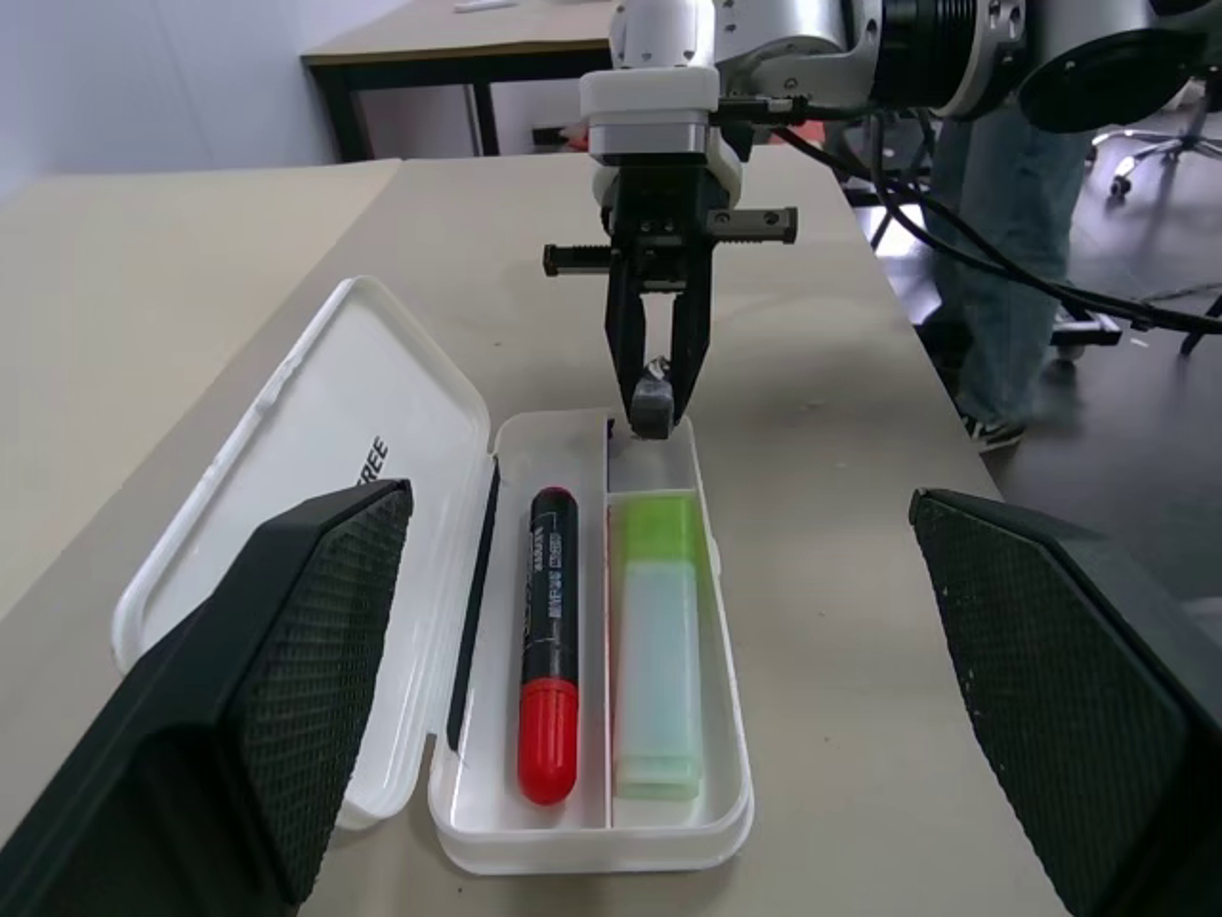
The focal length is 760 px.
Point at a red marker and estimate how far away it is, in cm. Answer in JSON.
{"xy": [547, 640], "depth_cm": 24.2}
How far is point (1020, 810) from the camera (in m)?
0.08
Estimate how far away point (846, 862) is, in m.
0.20
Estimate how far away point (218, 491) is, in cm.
18.1
